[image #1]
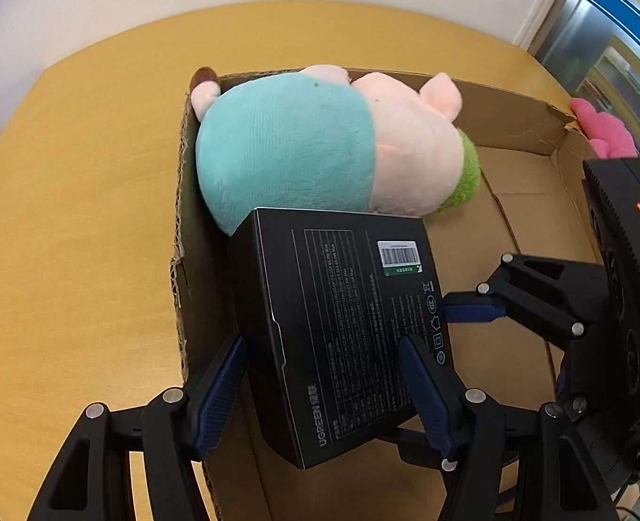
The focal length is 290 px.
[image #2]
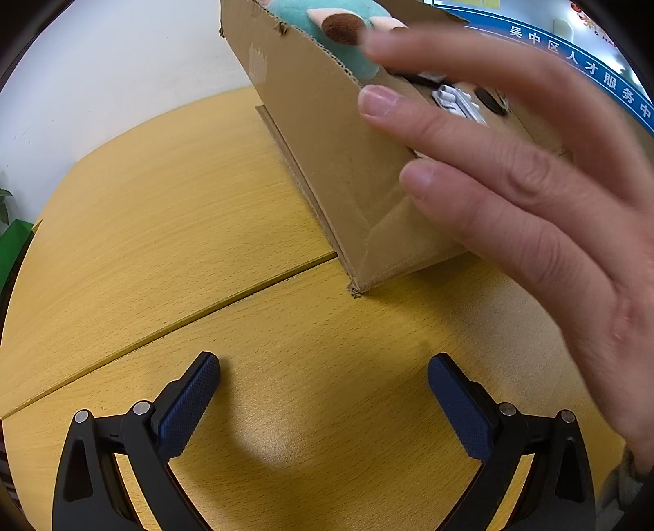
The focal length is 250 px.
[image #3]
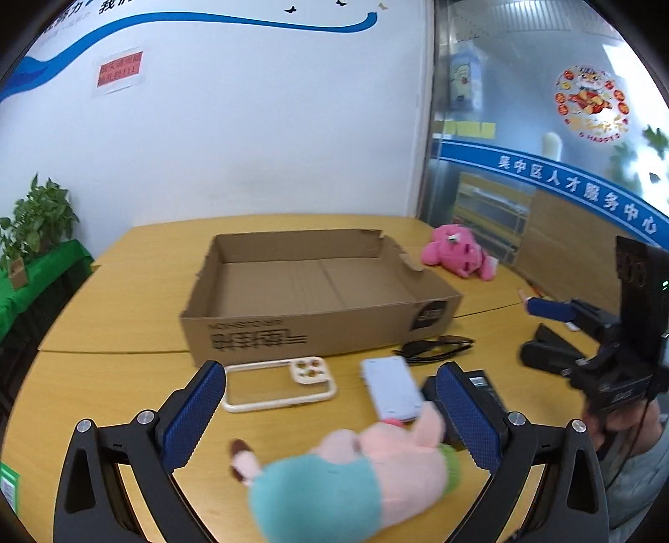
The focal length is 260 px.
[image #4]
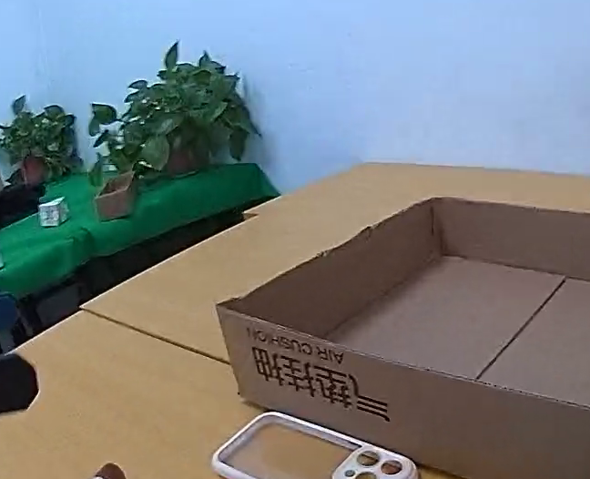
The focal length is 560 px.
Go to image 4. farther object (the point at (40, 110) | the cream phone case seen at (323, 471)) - The point at (40, 110).
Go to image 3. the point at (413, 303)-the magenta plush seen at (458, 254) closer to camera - The point at (413, 303).
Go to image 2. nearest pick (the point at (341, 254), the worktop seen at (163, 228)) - The point at (341, 254).
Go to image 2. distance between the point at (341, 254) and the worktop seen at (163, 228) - 5.5 inches.
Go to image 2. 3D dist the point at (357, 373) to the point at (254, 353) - 1.9 inches.
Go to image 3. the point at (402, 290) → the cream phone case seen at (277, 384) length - 14.5 inches.
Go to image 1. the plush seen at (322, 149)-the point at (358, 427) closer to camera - The point at (358, 427).
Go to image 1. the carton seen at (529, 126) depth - 10.4 inches.
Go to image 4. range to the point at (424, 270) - 27.5 inches.
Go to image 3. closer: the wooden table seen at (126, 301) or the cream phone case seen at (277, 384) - The cream phone case.
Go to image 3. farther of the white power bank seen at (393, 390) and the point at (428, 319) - The point at (428, 319).
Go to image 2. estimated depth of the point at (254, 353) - 4.4 inches.
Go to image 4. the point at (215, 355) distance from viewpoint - 22.8 inches.
